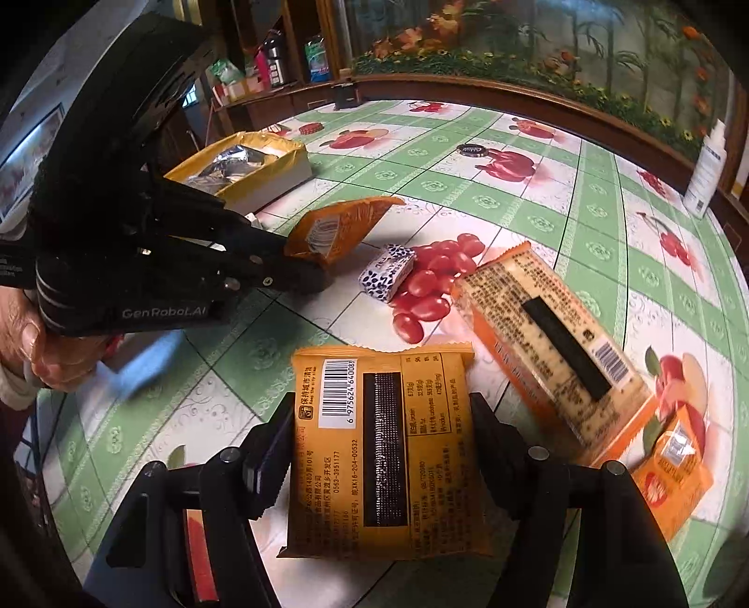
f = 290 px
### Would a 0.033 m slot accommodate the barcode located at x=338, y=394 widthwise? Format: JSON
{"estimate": true}

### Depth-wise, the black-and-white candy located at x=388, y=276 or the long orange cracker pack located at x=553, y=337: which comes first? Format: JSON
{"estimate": "long orange cracker pack"}

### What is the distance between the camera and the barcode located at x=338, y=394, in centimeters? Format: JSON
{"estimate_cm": 10.7}

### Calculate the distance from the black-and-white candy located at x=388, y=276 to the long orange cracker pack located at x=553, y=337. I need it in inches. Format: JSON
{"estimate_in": 3.5}

